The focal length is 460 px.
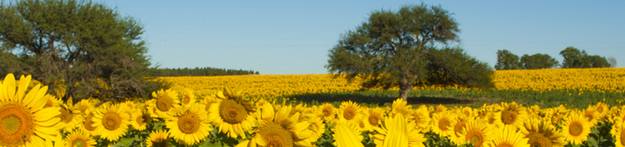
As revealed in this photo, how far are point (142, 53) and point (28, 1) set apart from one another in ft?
18.3

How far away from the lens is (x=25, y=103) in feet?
5.50

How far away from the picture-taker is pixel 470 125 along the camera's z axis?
471 cm

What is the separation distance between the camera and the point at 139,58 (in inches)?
851

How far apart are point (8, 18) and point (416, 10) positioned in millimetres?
22822

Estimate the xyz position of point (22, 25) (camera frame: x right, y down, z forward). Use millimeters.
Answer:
(-12452, -2040, 18999)

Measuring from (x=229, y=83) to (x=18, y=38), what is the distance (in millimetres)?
28366

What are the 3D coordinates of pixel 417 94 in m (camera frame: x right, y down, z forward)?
(8.10, 1.62, 36.61)

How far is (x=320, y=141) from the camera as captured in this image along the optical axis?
4815mm

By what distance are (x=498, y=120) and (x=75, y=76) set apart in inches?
758

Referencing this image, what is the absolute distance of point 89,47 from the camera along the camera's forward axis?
1996 centimetres

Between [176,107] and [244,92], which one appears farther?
[244,92]

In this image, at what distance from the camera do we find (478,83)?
2948 centimetres

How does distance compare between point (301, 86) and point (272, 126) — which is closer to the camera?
point (272, 126)

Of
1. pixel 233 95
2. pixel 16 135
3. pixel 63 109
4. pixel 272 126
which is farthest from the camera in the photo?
pixel 63 109

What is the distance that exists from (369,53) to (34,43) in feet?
62.0

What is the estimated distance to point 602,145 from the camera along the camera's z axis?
6.43m

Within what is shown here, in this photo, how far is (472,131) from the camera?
183 inches

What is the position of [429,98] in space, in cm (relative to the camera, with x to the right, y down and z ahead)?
(849, 181, 3445)

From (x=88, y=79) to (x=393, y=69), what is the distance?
16627mm

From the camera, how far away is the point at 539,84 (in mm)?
42313

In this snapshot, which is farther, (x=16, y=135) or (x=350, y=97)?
(x=350, y=97)

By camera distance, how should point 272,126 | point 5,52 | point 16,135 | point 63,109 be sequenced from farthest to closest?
point 5,52, point 63,109, point 272,126, point 16,135
